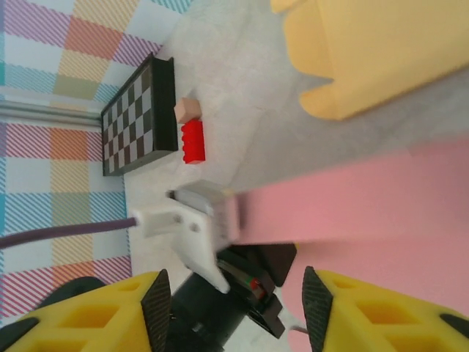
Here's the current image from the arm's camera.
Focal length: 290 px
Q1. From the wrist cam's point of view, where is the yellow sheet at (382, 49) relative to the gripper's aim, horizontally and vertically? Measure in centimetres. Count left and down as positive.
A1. -12.2, -6.3

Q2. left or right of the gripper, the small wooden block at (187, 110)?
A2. left

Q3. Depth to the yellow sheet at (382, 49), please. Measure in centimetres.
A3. 23.5

